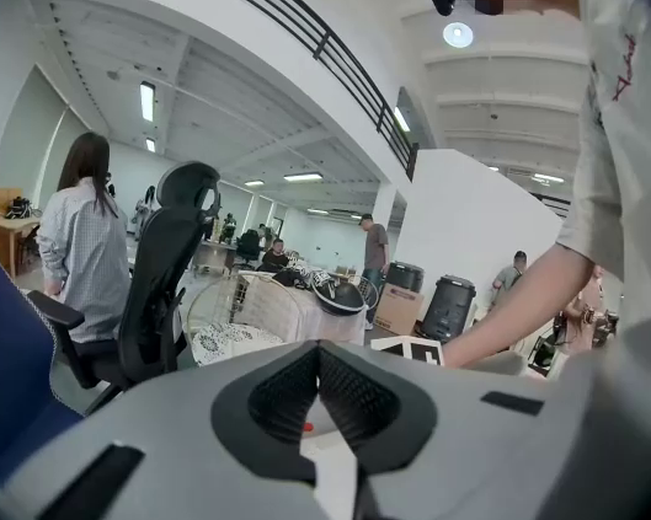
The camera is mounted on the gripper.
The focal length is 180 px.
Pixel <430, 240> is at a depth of 3.3 m.
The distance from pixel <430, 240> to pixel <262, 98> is 3.5 m.
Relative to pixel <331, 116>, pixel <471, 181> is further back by 1.2 m.
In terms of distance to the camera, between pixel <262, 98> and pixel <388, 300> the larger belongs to pixel <388, 300>.
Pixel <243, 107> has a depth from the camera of 2.0 m.
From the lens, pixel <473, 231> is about 2.8 m away.
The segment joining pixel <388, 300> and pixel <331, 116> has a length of 2.6 m.
